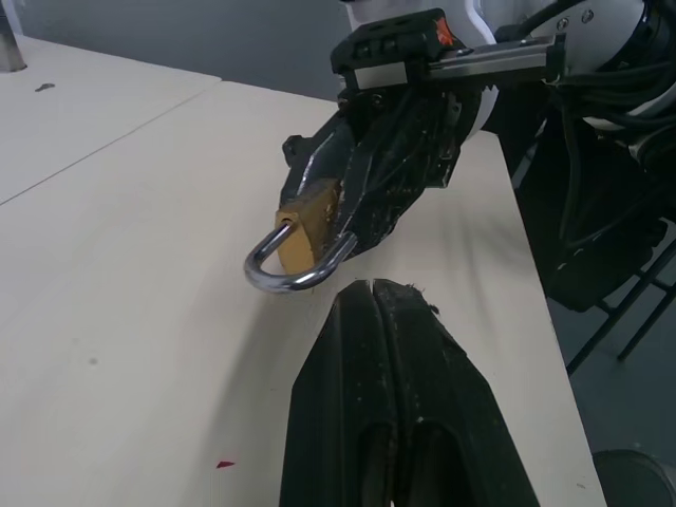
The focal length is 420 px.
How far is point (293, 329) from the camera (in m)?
0.222
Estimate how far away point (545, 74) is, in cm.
12.8
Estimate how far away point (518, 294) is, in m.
0.281
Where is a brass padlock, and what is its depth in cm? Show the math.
Pixel: (311, 211)
Opposite edges: (276, 217), (327, 231)
Size in pixels = √((327 − 276)² + (231 − 217)²) = 53 px
Real size ≈ 1.3 cm
Depth = focal length × real size ÷ size in pixels = 420 × 1.3 ÷ 53 = 10.3 cm
